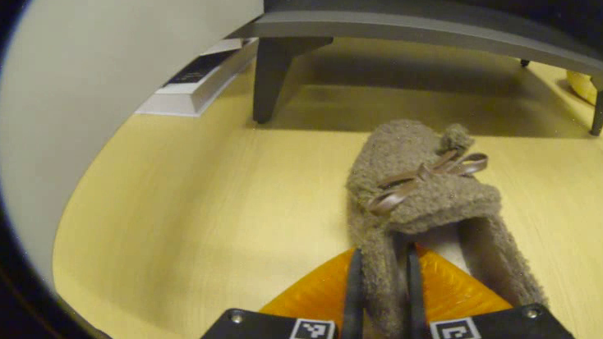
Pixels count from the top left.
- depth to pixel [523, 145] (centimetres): 23.1
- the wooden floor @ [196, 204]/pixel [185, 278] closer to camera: pixel [185, 278]
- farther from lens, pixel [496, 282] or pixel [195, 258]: pixel [195, 258]
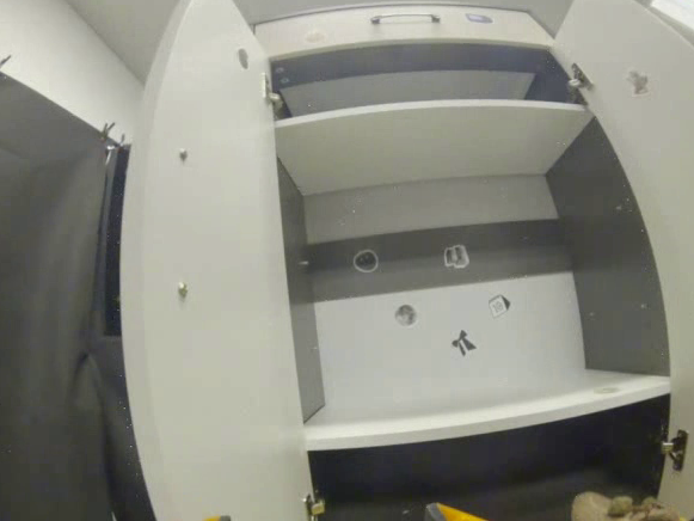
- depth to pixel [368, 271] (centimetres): 70.6
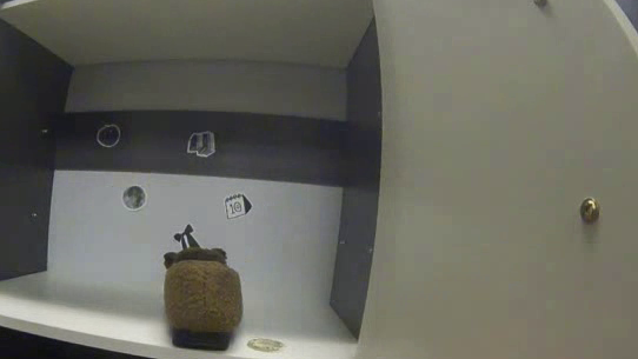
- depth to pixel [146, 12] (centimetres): 44.7
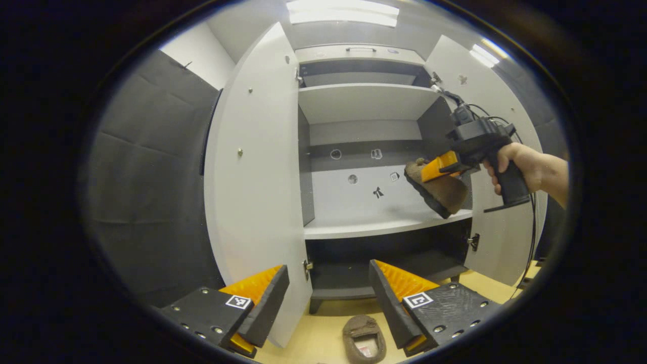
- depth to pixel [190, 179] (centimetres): 72.0
